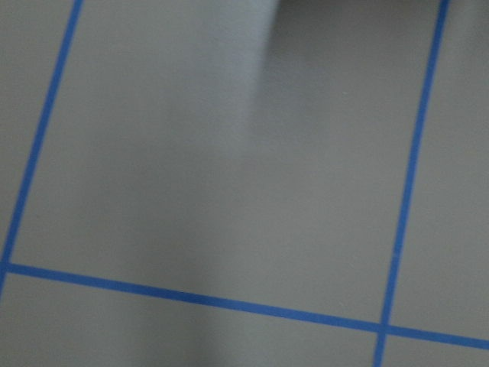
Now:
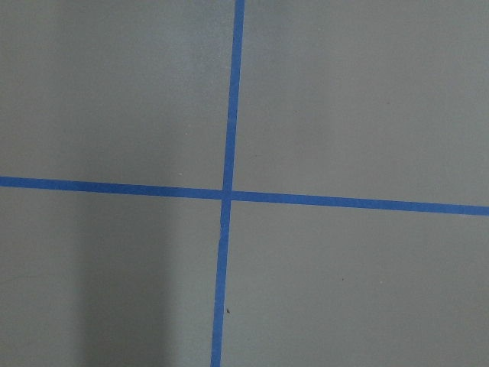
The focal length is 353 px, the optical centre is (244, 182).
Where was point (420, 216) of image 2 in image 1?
out of view
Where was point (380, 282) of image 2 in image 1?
out of view
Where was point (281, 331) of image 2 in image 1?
out of view
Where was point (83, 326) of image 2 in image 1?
out of view
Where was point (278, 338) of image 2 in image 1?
out of view
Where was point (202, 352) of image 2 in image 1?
out of view
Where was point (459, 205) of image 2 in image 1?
out of view
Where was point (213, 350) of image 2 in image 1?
out of view
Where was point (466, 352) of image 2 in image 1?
out of view
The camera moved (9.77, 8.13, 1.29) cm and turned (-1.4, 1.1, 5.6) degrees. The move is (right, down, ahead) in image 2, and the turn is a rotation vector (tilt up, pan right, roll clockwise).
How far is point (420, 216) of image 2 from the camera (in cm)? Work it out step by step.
In image 1: out of view, so can't triangulate
Depth by eye ~ 38.6 cm
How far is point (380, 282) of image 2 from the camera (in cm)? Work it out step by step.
In image 1: out of view, so can't triangulate
Depth by eye ~ 37.9 cm
